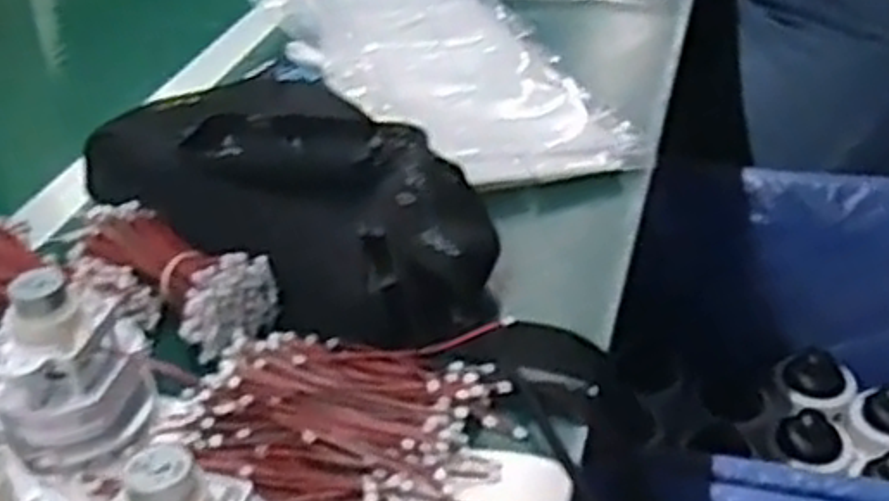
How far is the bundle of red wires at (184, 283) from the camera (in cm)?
59.3
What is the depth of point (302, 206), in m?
0.59
